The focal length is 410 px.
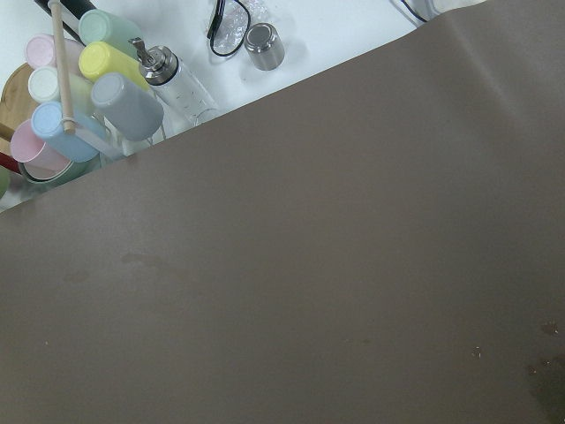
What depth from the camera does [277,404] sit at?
0.44 m

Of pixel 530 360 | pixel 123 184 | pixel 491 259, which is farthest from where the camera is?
pixel 123 184

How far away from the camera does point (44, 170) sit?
684 mm

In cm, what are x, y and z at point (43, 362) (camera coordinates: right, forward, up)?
(-31.2, 53.4, -19.3)

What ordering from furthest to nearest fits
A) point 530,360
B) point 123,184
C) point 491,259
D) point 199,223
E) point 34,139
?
point 34,139
point 123,184
point 199,223
point 491,259
point 530,360

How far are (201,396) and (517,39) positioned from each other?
1.818 ft

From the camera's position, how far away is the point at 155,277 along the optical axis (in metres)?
0.52

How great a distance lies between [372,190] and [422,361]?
192 mm

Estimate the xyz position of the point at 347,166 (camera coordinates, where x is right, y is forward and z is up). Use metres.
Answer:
(0.078, 0.496, 0.058)

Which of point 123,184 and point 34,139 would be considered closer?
point 123,184

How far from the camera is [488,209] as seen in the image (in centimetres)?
43.9

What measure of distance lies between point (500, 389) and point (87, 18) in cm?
70.6

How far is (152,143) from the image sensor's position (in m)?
0.63

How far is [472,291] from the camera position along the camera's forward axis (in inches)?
16.59

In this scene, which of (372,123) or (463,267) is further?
(372,123)

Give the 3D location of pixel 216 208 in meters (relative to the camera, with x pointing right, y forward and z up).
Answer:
(-0.085, 0.527, 0.007)

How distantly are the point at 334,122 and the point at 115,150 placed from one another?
1.104 ft

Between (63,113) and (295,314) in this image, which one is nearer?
(295,314)

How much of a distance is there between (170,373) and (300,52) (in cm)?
52.2

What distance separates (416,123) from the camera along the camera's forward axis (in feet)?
1.60

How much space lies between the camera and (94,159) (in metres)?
0.69

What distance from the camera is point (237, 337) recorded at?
0.47 metres

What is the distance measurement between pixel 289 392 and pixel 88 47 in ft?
1.75
